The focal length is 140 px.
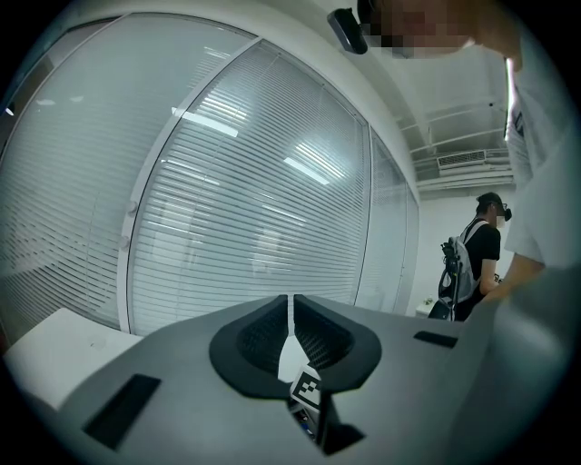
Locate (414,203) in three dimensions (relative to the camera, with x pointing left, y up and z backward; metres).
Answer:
(-2.051, 0.466, -1.809)

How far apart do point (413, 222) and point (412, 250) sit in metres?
0.42

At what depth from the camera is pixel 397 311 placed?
1.46 metres

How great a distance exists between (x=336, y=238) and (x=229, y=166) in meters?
0.57

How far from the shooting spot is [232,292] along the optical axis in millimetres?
416

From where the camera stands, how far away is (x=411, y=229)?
1634mm

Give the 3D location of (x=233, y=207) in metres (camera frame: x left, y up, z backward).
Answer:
(0.185, 0.078, -0.418)

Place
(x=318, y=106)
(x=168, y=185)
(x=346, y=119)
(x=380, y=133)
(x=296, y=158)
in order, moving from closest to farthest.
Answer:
(x=168, y=185) < (x=296, y=158) < (x=318, y=106) < (x=346, y=119) < (x=380, y=133)

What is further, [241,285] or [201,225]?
[241,285]

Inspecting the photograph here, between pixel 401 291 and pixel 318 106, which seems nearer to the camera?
pixel 318 106

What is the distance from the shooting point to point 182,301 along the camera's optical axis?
1.082 feet

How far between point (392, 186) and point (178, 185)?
1595 millimetres

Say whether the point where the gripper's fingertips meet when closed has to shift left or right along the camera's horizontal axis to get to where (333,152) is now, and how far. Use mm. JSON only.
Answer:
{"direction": "right", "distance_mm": 223}

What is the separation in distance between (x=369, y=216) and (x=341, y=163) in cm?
39.3

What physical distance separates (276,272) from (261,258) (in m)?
0.08

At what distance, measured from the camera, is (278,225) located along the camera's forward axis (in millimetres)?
504

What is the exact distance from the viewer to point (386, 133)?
1.18 meters

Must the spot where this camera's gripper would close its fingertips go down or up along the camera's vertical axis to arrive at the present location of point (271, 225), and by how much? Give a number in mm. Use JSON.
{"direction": "up", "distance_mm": 75}

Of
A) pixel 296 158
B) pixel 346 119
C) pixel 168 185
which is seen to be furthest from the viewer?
pixel 346 119

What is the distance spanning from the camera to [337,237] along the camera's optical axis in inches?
26.67

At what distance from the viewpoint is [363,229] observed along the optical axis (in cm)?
80.9

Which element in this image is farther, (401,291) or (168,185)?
(401,291)

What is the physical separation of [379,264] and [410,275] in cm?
153.1

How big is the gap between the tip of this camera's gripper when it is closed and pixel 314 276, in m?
0.52

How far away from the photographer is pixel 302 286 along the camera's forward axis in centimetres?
56.8

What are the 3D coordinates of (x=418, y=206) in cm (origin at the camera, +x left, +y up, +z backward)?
(-237.7, 47.3, -200.9)

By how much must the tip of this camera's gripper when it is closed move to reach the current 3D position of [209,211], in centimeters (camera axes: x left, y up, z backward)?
(25.6, 11.6, -26.7)
